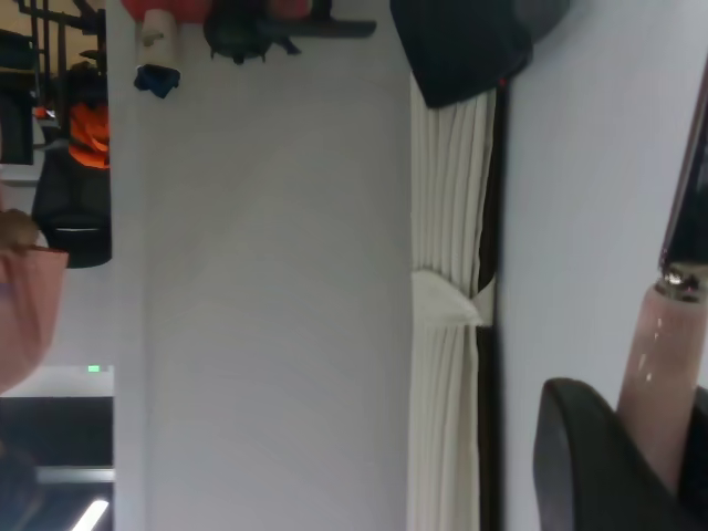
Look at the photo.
(1) the depth at the spot at pixel (405, 383)?
Solution: Approximately 143 cm
(2) Could you estimate how far the pleated white curtain @ (448, 220) is from the camera?
Solution: Approximately 122 cm
(3) Which one is deeper in the image, the spot at pixel (356, 481) or the spot at pixel (613, 82)?
Solution: The spot at pixel (356, 481)
(4) Would you say the spot at pixel (500, 405) sits under 260 cm away from the camera?
Solution: Yep
(5) What's the distance to the spot at pixel (513, 204) from the camera position?
Solution: Approximately 110 cm
(6) distance from camera to the spot at pixel (263, 292)?
Solution: Approximately 143 cm
(7) Estimate depth: the spot at pixel (326, 444).
Solution: Approximately 143 cm
